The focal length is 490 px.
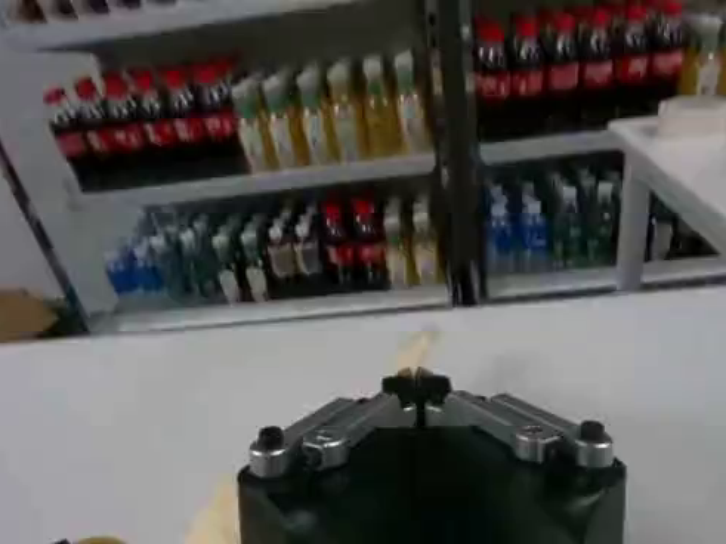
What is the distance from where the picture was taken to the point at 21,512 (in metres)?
0.29

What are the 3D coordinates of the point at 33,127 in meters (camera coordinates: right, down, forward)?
(-0.843, -0.369, 1.328)

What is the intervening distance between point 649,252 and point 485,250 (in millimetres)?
402

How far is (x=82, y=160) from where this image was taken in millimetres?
1208

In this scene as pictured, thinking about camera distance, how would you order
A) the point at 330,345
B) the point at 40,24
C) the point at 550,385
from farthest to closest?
the point at 40,24
the point at 330,345
the point at 550,385

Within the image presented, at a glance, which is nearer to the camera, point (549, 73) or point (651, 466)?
point (651, 466)

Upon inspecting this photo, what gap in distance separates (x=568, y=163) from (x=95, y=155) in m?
1.15

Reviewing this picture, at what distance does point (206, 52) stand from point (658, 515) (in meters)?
1.45

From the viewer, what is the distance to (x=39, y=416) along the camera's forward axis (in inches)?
14.29

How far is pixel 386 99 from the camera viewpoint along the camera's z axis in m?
1.07

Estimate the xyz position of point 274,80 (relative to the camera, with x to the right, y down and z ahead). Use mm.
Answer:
(-192, -420, 1102)

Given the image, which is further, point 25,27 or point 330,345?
point 25,27

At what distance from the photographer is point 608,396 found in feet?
0.92

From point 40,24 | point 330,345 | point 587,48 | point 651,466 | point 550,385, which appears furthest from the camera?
point 40,24

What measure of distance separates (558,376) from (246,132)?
0.98 meters

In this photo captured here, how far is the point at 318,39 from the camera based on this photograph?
1323 mm

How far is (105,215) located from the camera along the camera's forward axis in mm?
1474

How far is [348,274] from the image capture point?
4.070ft

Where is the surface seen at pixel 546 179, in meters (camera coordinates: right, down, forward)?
(0.465, -0.233, 1.208)

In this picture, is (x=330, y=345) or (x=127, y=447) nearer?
(x=127, y=447)

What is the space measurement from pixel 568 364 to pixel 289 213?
107.5 cm

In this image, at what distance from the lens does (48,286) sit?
2108 millimetres

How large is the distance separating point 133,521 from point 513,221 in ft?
3.40
